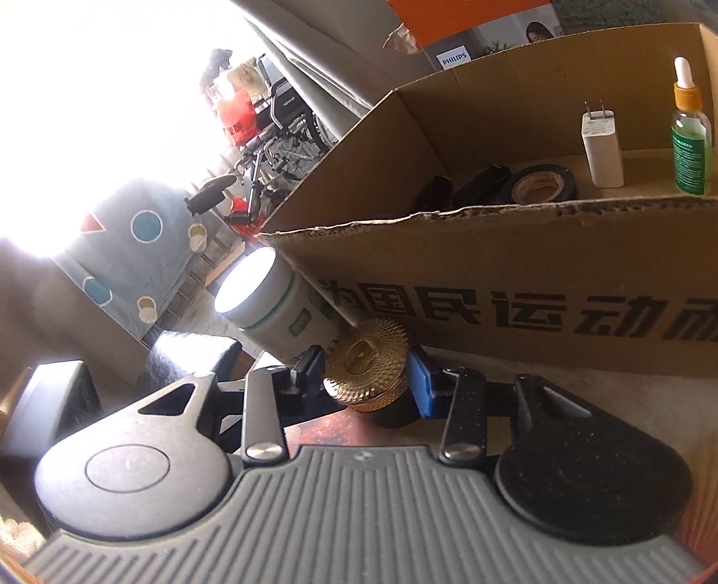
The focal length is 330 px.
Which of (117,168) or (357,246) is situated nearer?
(357,246)

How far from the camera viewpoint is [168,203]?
201.5cm

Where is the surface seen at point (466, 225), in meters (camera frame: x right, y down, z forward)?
(0.035, -0.017, 0.113)

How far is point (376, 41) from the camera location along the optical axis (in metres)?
1.214

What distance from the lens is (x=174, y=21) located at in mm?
1512

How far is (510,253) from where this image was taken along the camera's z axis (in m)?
0.113

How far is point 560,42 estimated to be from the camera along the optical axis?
19.0 cm

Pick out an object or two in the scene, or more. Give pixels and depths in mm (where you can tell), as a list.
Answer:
- white charger (601,148): 197 mm
- green dropper bottle (691,144)
- box (516,288): 127 mm

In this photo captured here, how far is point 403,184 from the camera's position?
311 millimetres

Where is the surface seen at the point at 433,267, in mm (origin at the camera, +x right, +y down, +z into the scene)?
(30, -4, 145)

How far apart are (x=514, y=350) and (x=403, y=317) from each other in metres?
0.071

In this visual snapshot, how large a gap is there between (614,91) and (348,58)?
1220 mm

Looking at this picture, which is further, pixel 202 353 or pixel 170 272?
pixel 170 272

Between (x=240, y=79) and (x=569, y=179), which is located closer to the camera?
(x=569, y=179)

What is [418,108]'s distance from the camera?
31.7 centimetres

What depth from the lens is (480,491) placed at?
0.149 feet

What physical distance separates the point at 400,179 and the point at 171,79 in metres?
2.424

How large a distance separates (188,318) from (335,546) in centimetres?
233.0
